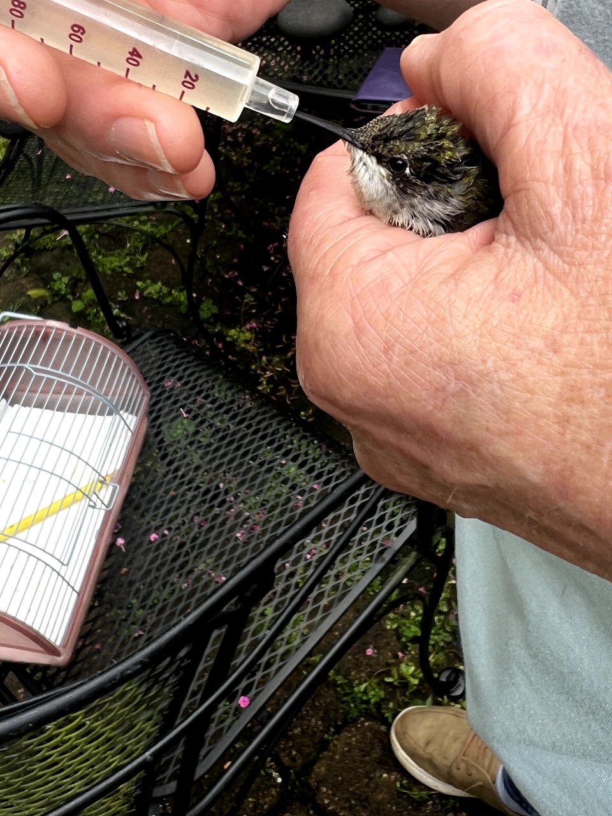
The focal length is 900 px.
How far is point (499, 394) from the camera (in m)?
0.141
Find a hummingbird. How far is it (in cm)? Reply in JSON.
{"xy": [419, 171], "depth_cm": 18.6}
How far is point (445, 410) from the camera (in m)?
0.146
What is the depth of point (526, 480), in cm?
14.1
